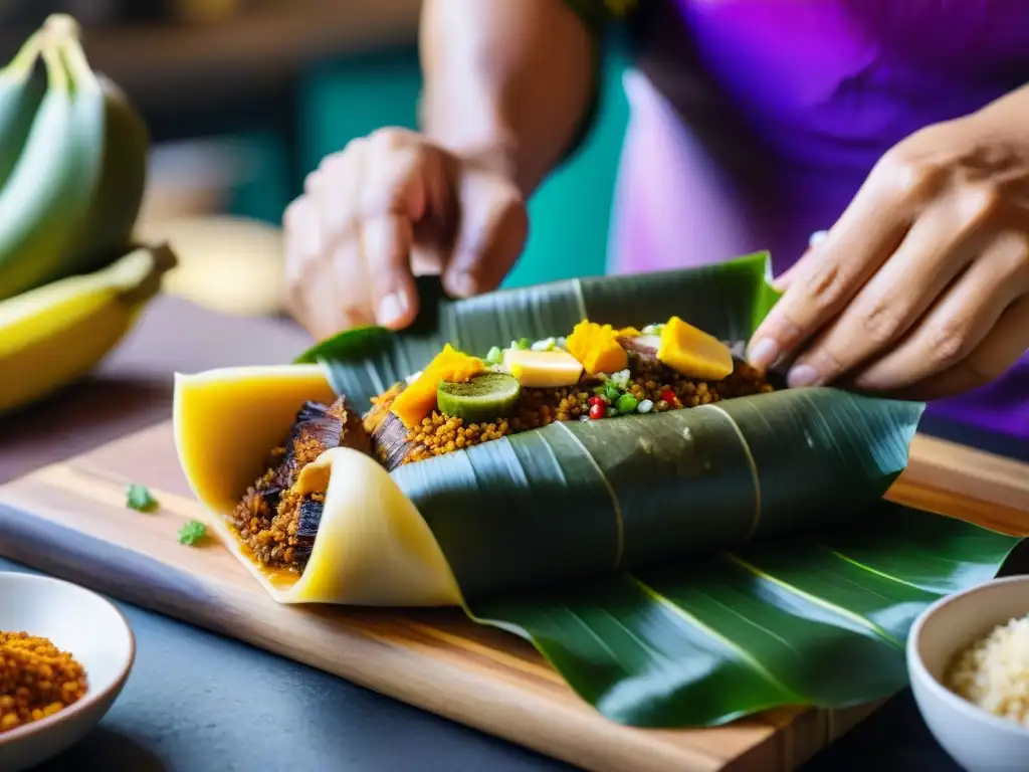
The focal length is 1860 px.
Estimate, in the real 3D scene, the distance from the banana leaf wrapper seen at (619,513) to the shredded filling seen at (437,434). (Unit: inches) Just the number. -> 3.2
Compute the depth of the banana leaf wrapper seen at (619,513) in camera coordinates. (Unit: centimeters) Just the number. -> 73.0
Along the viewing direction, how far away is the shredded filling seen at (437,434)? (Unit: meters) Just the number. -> 0.755
